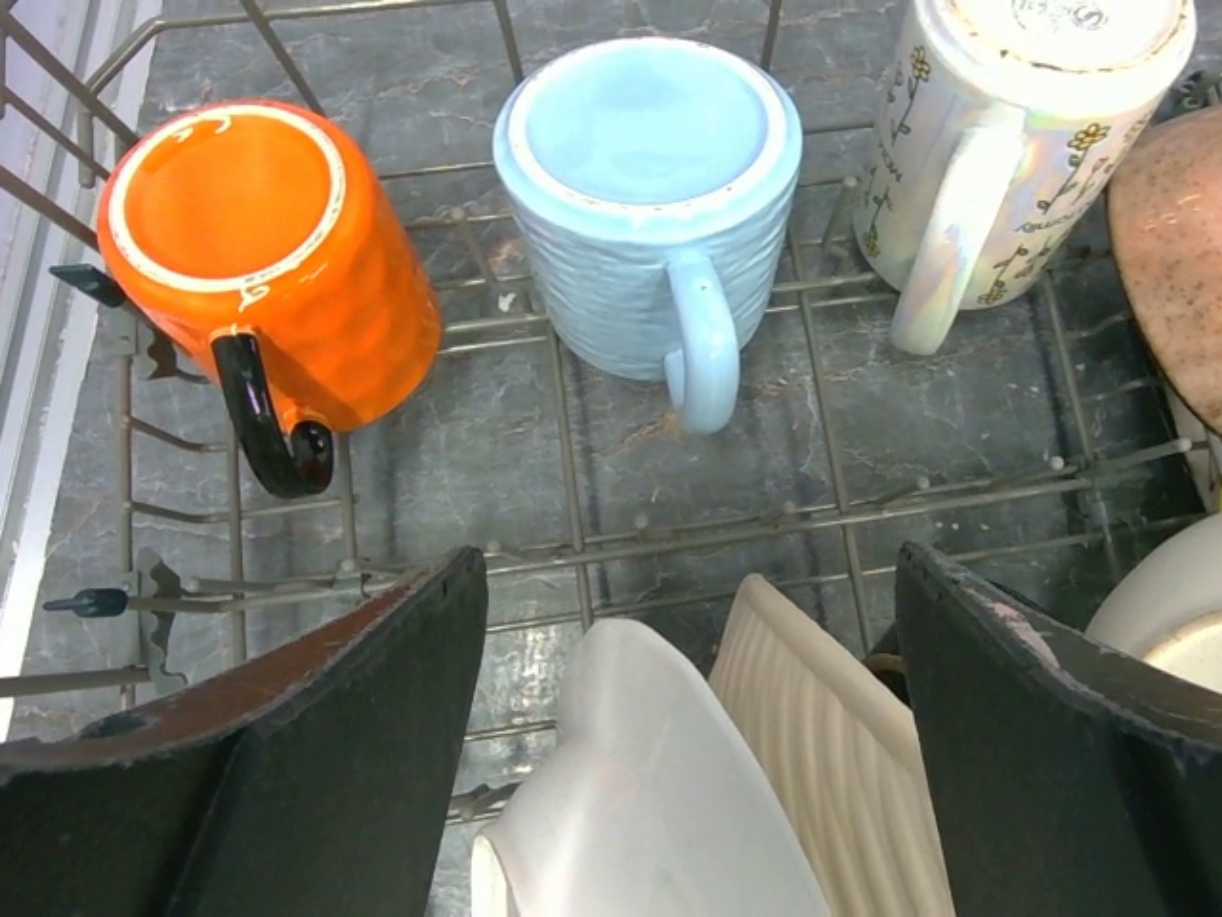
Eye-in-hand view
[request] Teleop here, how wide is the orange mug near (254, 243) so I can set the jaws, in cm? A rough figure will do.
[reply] 8 cm.
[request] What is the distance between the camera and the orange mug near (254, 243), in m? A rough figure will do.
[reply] 0.25 m.
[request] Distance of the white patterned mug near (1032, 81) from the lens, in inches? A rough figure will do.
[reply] 9 in.
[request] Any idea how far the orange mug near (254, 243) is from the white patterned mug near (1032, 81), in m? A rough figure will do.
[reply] 0.24 m.
